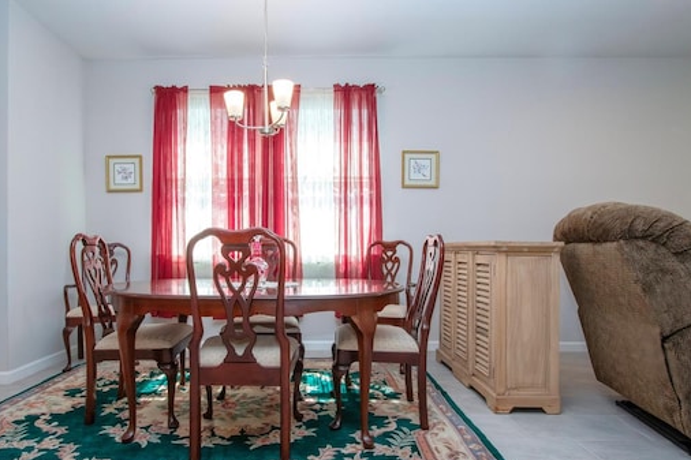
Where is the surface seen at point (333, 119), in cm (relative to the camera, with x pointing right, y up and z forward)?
(-12, 102, 389)

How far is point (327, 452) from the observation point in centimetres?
183

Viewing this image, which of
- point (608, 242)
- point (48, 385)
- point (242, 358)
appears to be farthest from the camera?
point (48, 385)

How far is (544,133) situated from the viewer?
413 cm

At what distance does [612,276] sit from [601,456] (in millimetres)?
840

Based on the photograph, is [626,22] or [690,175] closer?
[626,22]

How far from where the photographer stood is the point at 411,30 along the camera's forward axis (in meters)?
3.53

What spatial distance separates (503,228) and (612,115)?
1475mm

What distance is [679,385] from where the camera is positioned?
1.91 metres

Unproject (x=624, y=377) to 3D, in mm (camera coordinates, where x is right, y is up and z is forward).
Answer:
(1473, -789, 2312)

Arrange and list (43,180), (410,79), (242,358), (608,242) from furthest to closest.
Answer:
(410,79) > (43,180) > (608,242) > (242,358)

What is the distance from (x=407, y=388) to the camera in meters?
2.54

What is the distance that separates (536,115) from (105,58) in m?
4.09

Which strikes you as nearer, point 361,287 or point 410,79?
point 361,287

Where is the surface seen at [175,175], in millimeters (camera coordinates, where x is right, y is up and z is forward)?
(-1585, 503, 3753)

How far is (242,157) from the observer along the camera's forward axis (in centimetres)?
378

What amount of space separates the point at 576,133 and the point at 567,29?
98 cm

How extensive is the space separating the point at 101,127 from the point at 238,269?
308 cm

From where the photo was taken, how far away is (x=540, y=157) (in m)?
4.12

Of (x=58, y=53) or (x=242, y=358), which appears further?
(x=58, y=53)

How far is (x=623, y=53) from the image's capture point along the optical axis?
410 cm

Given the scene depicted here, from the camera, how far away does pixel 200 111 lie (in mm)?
3834

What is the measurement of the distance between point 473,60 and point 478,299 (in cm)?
249
